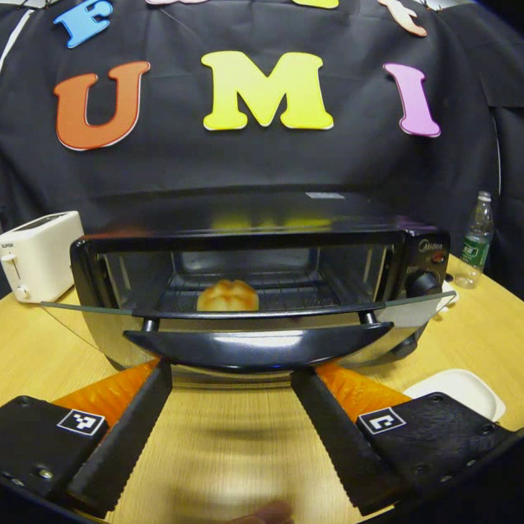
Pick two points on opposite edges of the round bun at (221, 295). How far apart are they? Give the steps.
Real size ≈ 6.4 cm
Endpoints: (198, 295), (257, 295)
Size in pixels = 257 - 198 = 59 px
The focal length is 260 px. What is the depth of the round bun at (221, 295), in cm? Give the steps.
Depth = focal length * real size / size in pixels = 260 * 6.4 / 59 = 28.2 cm
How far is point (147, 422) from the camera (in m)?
0.089
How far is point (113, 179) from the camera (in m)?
0.609
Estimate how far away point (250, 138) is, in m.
0.601
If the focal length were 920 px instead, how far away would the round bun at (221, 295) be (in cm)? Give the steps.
Depth = focal length * real size / size in pixels = 920 * 6.4 / 59 = 99.8 cm
